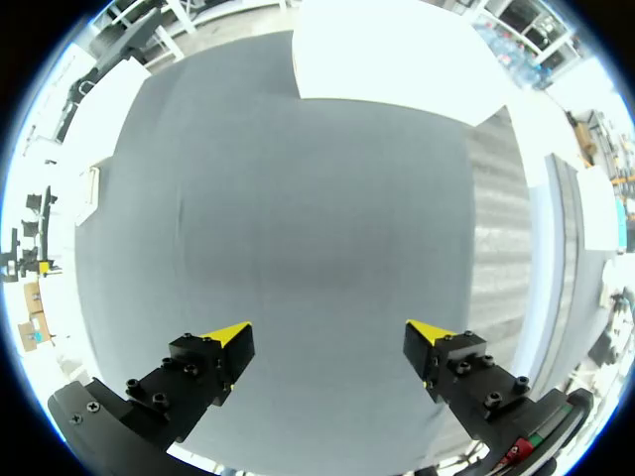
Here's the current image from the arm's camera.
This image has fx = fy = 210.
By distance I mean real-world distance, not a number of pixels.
<question>What is the direct line distance between point <169, 226> and point <331, 139>? Roughly is fine.</question>
<answer>approx 35 cm</answer>
<question>Checking: how far is point <156, 188> from my camera right now? Roughly is fine.</question>
<answer>Depth: 32 cm.</answer>
<question>Tell me the distance from the viewpoint to point <225, 96>. Roughly is fine.</question>
<answer>32 cm, roughly.</answer>
<question>How far does point <304, 245> sit from point <156, 188>? Roughly is fine.</question>
<answer>35 cm</answer>
<question>Say the depth of point <235, 193>. Roughly is fine.</question>
<answer>32 cm, roughly.</answer>
<question>So how far away from us is point <169, 226> in this picture? Roughly is fine.</question>
<answer>Point <169, 226> sits about 32 cm away.</answer>
